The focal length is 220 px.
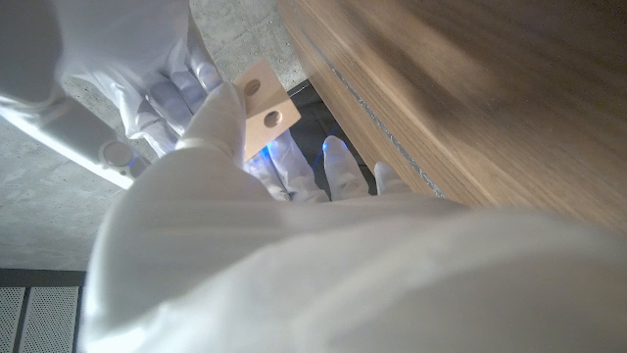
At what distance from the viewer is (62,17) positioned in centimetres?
10.3

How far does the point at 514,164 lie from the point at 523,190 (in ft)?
0.063

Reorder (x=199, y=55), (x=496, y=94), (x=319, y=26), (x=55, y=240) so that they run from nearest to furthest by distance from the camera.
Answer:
(x=496, y=94)
(x=199, y=55)
(x=319, y=26)
(x=55, y=240)

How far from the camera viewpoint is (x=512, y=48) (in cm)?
10.8

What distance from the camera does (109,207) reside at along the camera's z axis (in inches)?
36.75

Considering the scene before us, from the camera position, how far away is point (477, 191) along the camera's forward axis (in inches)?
7.57

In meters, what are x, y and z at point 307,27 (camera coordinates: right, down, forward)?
(-0.003, -0.292, 0.450)

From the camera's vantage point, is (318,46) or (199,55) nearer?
(199,55)

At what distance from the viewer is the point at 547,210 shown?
13.6cm

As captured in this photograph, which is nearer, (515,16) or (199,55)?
(515,16)

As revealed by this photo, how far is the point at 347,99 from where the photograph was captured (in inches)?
17.42

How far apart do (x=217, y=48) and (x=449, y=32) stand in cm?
69.9

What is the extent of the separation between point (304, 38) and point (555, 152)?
520 millimetres

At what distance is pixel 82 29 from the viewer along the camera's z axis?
110 mm

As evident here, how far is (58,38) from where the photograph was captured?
102 mm

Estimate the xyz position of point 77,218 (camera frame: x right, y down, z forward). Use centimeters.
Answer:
(-96.3, 13.8, 90.9)

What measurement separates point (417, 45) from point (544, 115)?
9.6 centimetres
